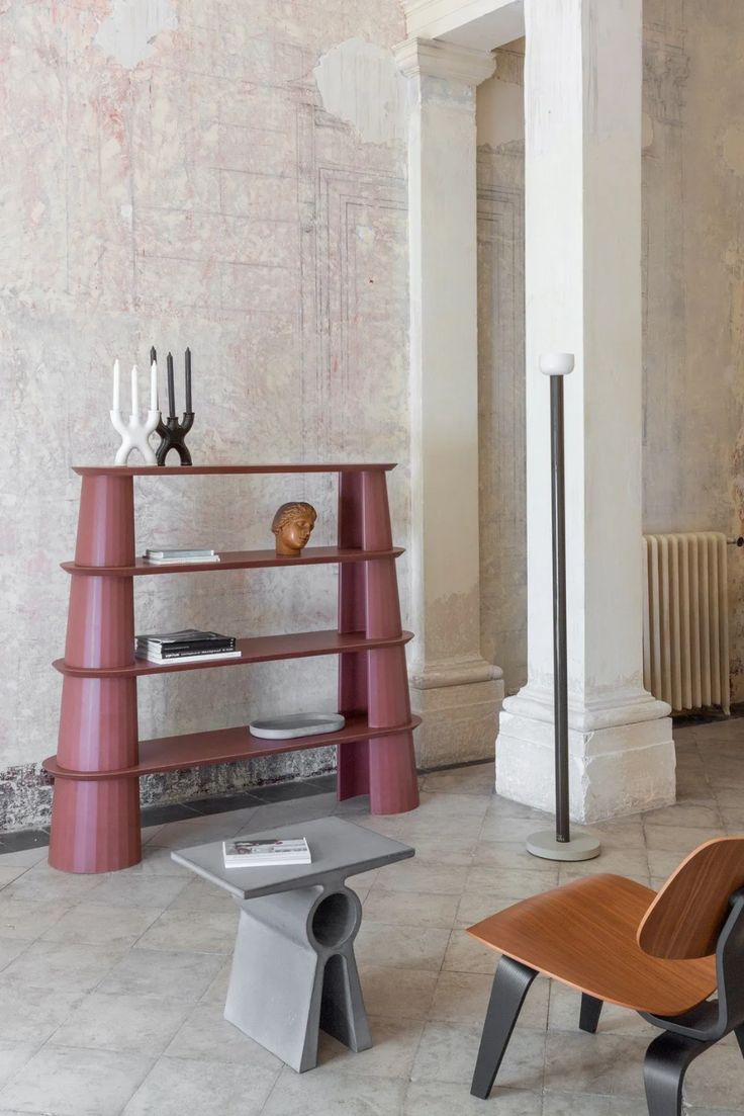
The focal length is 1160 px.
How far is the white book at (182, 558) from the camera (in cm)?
440.2
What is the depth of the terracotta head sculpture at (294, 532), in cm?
475.0
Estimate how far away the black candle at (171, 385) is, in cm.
447.3
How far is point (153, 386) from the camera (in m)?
4.42
